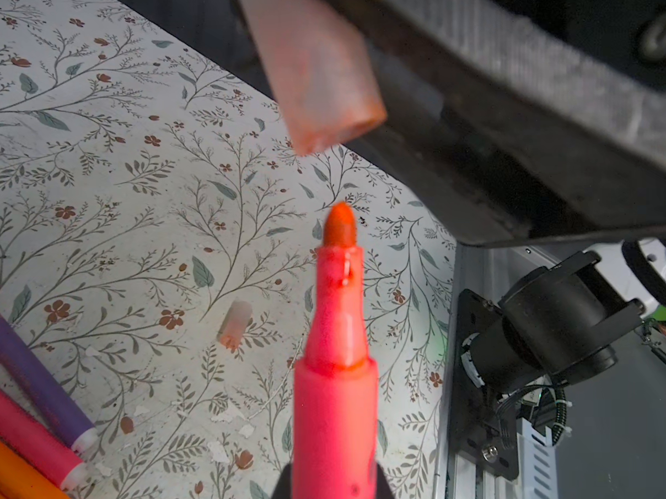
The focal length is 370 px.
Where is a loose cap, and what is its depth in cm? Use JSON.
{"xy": [235, 323], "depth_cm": 30.9}
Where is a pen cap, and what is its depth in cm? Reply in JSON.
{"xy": [315, 72], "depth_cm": 5.1}
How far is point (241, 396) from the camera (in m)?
0.283
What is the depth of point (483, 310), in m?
0.453
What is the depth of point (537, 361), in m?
0.338
